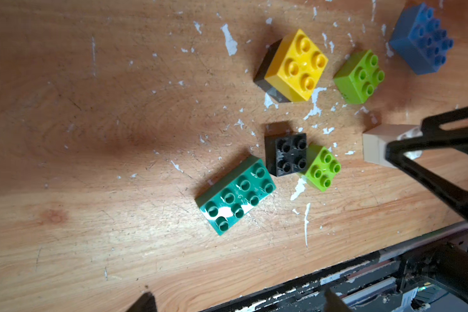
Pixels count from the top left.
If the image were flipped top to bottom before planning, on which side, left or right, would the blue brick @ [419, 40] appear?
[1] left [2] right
2
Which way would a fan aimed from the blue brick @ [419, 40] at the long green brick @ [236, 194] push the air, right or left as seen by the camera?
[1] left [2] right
1
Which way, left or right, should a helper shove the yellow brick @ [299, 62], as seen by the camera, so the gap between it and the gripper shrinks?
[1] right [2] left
2
